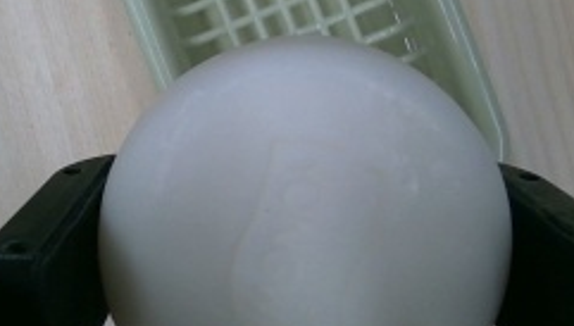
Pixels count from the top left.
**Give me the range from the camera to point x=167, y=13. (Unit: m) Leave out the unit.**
0.148

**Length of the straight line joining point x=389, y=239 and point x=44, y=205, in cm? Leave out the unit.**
5.0

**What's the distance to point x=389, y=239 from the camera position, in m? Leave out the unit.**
0.072

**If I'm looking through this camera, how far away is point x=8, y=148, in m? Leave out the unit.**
0.170

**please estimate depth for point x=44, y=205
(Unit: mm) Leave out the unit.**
74

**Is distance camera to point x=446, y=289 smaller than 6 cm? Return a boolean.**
false

